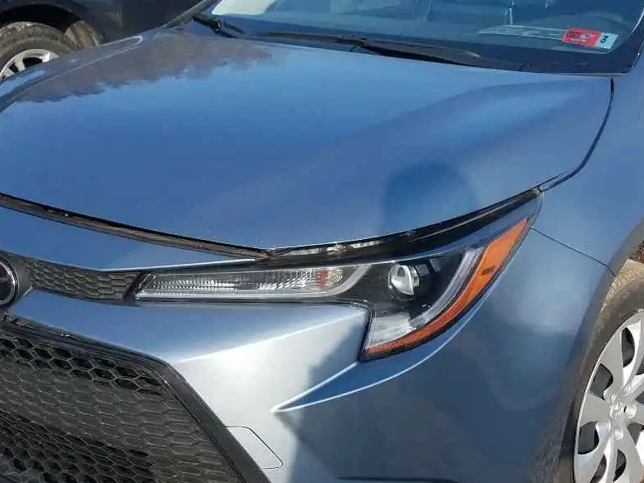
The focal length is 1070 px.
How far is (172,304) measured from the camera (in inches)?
78.4

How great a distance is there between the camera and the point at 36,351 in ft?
6.90

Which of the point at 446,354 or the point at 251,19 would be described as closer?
the point at 446,354

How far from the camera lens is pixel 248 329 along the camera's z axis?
1948 millimetres

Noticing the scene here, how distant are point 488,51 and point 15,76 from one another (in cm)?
130

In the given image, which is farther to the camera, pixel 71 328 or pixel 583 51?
pixel 583 51

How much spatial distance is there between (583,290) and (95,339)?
0.98 metres

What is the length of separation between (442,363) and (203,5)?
78.8 inches

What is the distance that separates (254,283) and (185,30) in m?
1.59

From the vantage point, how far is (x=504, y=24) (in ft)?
9.93

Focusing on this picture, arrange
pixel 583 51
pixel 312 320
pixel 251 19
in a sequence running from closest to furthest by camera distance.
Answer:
pixel 312 320 → pixel 583 51 → pixel 251 19

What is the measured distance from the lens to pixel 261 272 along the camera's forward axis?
6.53 feet

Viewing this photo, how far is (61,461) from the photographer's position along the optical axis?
222 cm

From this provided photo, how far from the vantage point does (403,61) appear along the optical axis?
9.19ft

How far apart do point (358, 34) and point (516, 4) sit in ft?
1.58

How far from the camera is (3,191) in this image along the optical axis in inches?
89.2

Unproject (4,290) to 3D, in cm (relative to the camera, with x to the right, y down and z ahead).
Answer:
(-62, 9, 213)

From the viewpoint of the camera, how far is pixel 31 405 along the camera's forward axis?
7.10 ft

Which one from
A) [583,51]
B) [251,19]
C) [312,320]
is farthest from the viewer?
[251,19]

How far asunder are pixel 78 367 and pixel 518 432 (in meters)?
0.86

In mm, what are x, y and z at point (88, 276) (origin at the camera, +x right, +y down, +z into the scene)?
(-436, 64, 2038)

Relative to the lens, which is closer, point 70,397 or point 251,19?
point 70,397

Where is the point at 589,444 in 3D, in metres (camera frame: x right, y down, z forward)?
(0.61, 0.46, 2.44)
